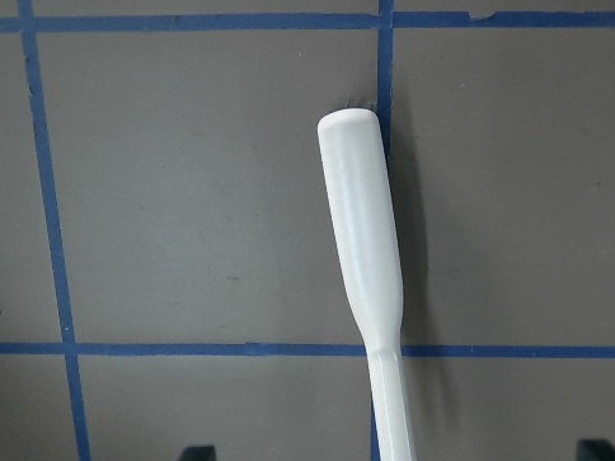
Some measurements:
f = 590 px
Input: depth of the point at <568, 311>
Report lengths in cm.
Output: 42.2 cm.
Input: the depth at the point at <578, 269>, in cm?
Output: 41.4 cm.
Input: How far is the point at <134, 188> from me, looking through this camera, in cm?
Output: Maybe 43.0 cm.
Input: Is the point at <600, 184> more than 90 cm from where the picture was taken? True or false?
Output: False
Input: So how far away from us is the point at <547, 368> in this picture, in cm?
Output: Somewhere near 43.5 cm.
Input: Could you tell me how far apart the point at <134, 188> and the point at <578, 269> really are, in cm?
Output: Around 32.6 cm.
